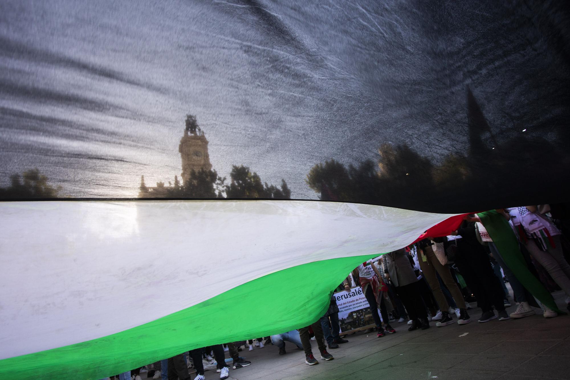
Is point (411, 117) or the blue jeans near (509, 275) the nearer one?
point (411, 117)

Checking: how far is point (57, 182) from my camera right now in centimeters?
about 199 cm

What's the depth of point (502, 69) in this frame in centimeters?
about 208 cm

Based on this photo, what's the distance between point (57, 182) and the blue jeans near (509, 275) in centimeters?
about 520 cm

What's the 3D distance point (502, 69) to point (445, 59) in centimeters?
about 30 cm

